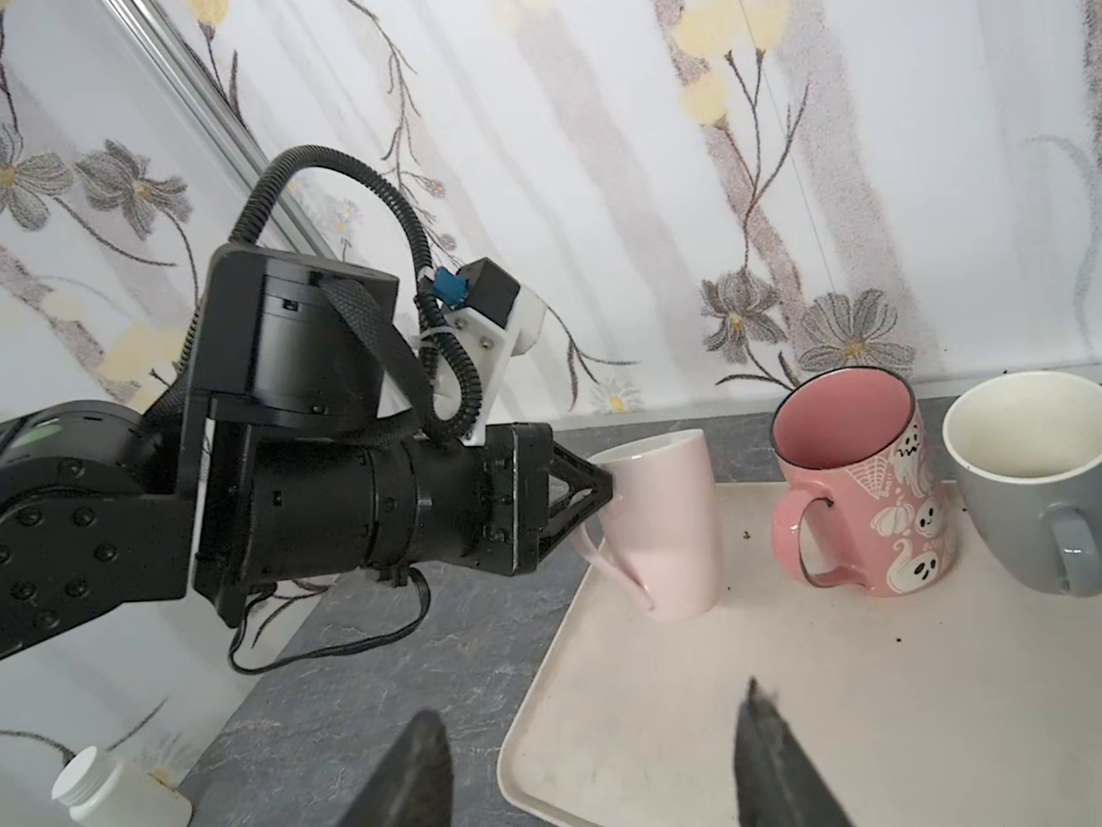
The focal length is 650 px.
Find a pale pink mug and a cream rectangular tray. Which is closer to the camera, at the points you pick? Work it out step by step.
Pale pink mug: pixel (655, 555), depth ≈ 39.5 cm
Cream rectangular tray: pixel (982, 707), depth ≈ 35.1 cm
Compare the depths: 35.1 < 39.5
Answer: cream rectangular tray
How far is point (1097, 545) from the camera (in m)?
0.302
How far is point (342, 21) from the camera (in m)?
0.636
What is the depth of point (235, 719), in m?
0.678
